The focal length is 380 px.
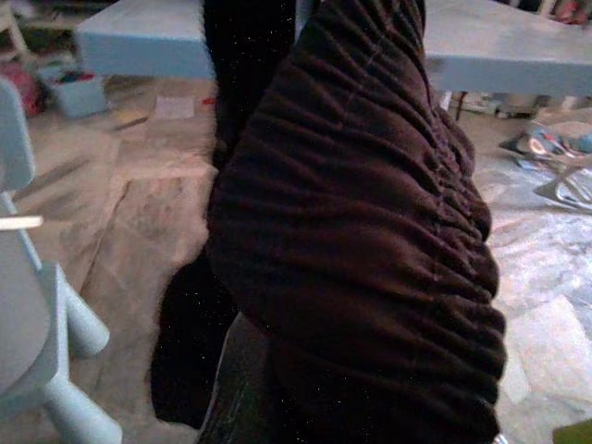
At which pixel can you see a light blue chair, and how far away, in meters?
[36,351], 0.562 meters

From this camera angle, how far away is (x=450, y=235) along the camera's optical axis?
68mm

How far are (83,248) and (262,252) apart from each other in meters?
1.26

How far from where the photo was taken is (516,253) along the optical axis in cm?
126.8

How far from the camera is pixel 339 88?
0.232 ft

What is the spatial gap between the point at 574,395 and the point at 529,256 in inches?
18.79

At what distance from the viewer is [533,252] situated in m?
1.28

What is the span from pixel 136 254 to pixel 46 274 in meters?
0.43

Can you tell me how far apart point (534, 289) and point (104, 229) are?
1356mm

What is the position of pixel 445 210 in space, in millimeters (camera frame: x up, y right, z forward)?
(1, 28, 71)

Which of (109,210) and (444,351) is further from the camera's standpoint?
(109,210)

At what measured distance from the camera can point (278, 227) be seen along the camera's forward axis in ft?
0.21

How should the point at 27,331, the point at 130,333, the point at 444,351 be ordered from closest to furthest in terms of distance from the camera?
the point at 444,351 → the point at 27,331 → the point at 130,333

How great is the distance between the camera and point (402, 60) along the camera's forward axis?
0.08 m

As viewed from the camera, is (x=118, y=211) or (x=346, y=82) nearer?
(x=346, y=82)

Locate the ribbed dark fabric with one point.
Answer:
(361, 230)

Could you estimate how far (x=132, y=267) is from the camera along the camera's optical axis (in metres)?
1.10

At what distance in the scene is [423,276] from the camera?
64 mm

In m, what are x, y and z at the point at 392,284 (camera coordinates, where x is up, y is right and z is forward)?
(-0.011, 0.016, 0.062)
